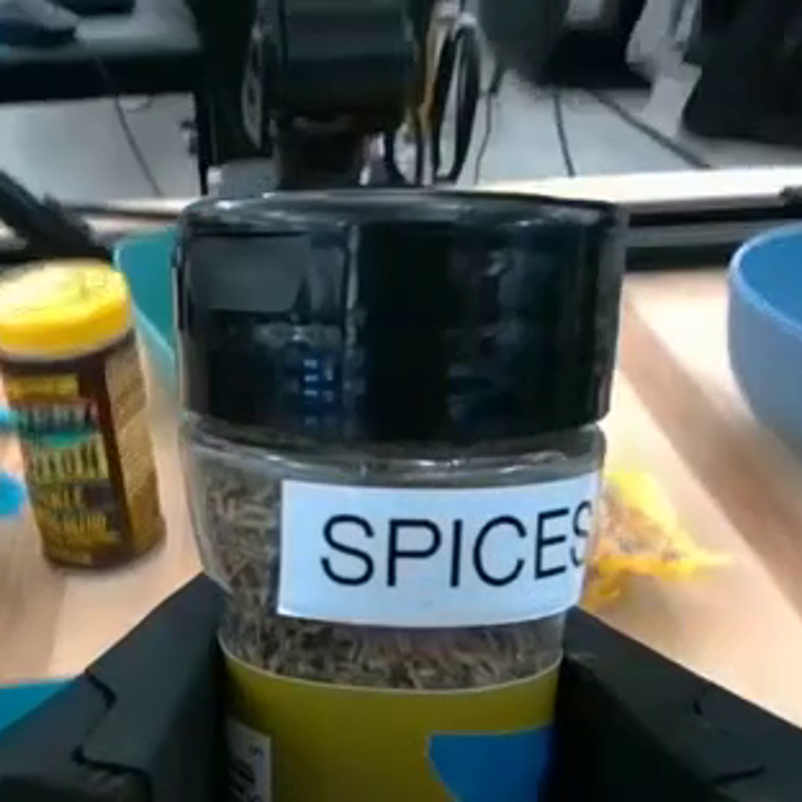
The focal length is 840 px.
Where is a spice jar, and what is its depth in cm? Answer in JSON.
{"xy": [397, 515], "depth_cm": 6.9}
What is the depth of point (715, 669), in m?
0.276
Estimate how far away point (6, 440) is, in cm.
39.4
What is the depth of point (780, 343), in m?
0.322
